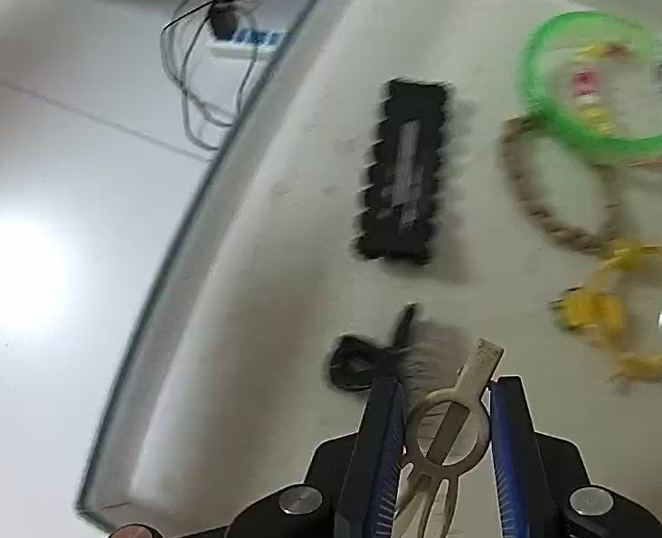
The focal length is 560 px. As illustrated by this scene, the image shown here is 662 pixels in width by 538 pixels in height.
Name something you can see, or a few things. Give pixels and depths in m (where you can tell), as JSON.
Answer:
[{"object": "black comb clip", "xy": [407, 172], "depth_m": 0.203}, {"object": "green bangle", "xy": [601, 86]}, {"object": "tray", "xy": [226, 212], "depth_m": 0.205}, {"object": "beige hair clip", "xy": [448, 434], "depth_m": 0.127}, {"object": "brown bead bracelet", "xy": [556, 194]}, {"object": "small black clip", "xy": [366, 362], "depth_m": 0.173}]

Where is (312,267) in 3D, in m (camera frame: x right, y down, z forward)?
(-0.007, -0.001, 0.203)

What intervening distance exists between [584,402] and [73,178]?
3.076 feet

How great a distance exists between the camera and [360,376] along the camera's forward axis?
170mm

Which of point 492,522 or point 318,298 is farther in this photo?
point 318,298

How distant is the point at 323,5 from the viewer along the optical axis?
0.720ft

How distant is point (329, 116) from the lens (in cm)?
22.5

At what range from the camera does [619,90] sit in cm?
21.8

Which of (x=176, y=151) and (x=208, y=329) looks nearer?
(x=208, y=329)

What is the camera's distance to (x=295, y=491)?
0.086 meters

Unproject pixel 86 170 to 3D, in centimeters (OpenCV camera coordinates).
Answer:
(-43.9, -16.6, 91.0)

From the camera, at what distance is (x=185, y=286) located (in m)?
0.189

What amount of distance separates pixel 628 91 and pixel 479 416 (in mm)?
178

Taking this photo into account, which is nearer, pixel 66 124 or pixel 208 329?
pixel 208 329

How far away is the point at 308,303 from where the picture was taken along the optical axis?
0.650 ft

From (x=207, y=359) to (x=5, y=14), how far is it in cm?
134.3

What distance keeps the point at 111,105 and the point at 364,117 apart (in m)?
0.874

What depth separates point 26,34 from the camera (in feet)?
3.451
